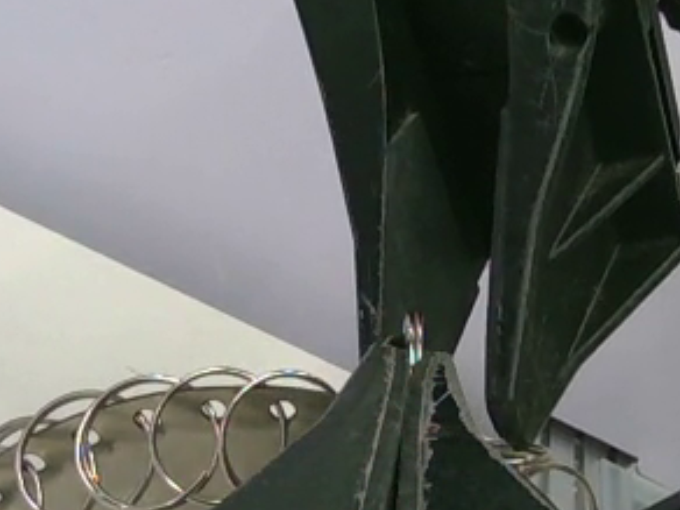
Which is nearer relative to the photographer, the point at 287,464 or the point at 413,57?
the point at 287,464

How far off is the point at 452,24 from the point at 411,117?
2.5 centimetres

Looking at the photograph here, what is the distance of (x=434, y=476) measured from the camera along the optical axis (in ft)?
0.297

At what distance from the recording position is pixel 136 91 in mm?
703

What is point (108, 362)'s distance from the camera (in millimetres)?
594

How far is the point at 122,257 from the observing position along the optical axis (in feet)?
2.483

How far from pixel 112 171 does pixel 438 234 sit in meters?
0.562

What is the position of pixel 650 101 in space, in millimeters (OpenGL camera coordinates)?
(70, 34, -199)

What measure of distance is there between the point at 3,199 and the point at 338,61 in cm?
61.7

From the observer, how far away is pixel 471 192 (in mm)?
224

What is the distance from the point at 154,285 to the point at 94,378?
12.5cm

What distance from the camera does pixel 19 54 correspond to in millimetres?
713

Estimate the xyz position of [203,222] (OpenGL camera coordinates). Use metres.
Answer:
(-0.104, 0.025, -0.730)

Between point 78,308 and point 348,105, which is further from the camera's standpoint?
point 78,308

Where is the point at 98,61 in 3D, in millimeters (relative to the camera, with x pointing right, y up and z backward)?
(-176, 143, -700)

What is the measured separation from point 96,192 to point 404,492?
0.685 metres

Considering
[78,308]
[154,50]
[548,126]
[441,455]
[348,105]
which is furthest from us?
[154,50]

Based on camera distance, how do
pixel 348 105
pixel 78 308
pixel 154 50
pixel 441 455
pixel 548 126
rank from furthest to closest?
1. pixel 154 50
2. pixel 78 308
3. pixel 348 105
4. pixel 548 126
5. pixel 441 455

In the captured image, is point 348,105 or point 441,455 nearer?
point 441,455

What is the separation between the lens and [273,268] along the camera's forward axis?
2.401 feet

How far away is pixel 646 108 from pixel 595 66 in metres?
0.015

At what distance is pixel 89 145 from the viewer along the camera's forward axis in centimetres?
72.7

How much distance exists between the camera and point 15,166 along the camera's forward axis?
0.748 m
